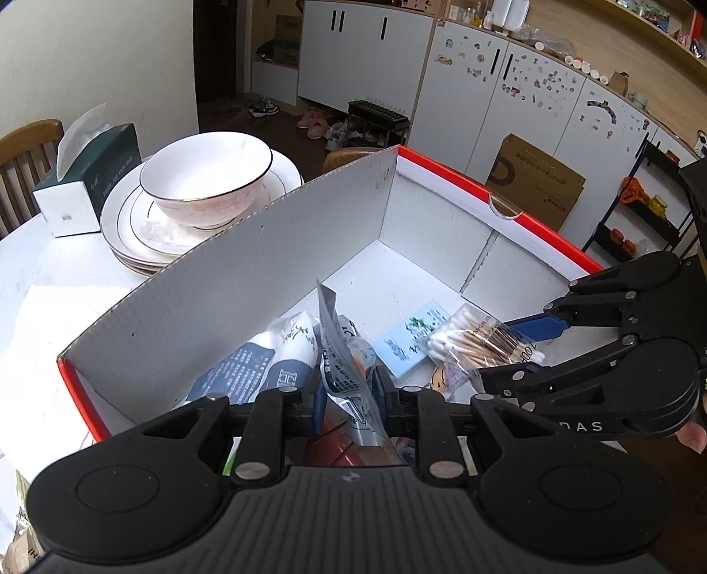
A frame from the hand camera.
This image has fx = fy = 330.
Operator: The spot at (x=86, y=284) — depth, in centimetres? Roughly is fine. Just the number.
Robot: 25
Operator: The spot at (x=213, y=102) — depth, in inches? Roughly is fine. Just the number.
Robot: 94
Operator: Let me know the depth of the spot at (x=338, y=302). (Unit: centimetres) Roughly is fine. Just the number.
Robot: 28
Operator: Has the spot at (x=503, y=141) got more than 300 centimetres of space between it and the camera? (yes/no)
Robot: No.
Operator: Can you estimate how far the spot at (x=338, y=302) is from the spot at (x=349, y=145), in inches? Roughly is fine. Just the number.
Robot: 77
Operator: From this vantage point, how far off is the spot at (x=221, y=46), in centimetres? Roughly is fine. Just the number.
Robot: 205
